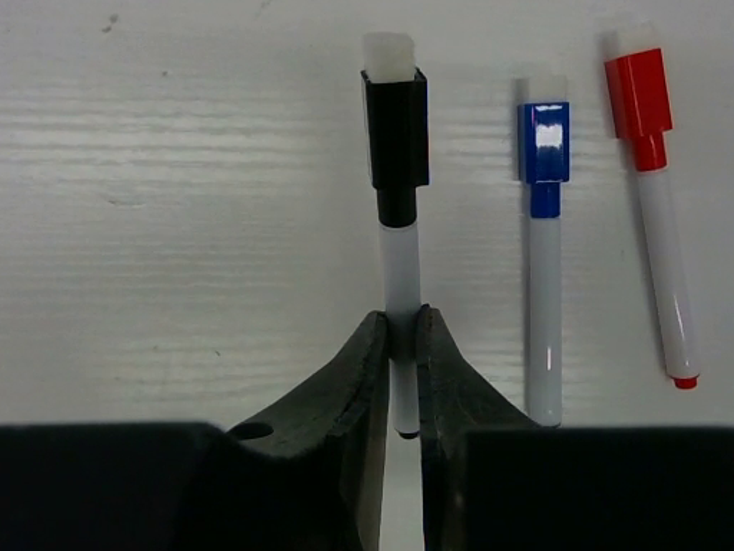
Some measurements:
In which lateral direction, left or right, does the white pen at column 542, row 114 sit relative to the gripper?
right
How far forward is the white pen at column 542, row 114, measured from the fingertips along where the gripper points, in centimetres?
5.0 cm
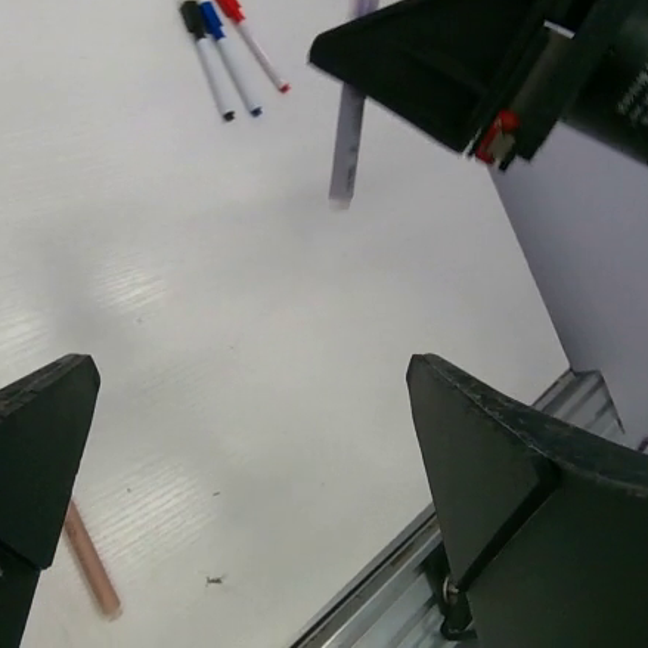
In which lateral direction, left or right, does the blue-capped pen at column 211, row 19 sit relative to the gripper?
left
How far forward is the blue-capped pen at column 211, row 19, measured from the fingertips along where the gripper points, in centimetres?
41.7 cm
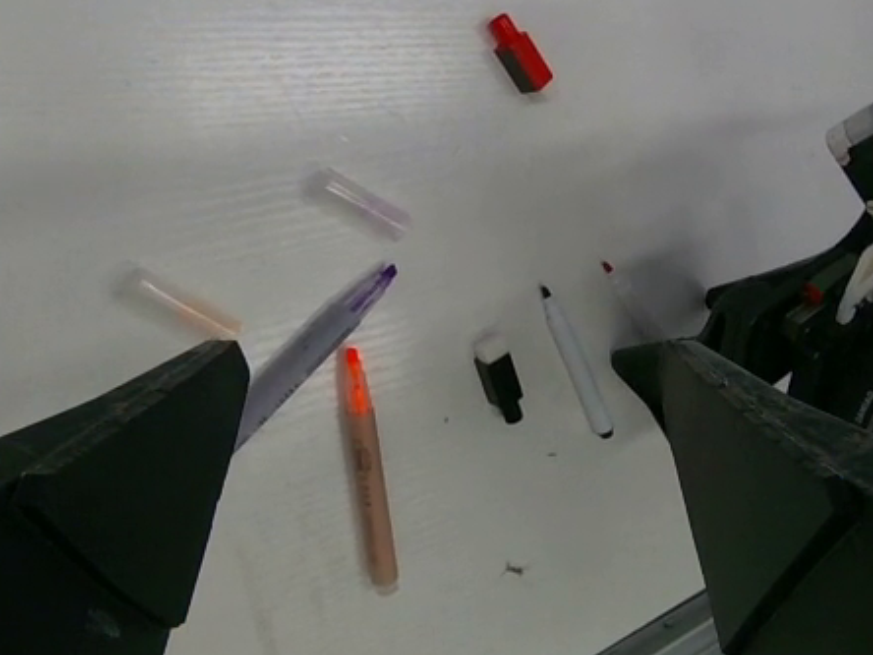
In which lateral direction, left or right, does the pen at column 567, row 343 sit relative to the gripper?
right
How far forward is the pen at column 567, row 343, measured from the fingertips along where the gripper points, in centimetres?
12.0 cm
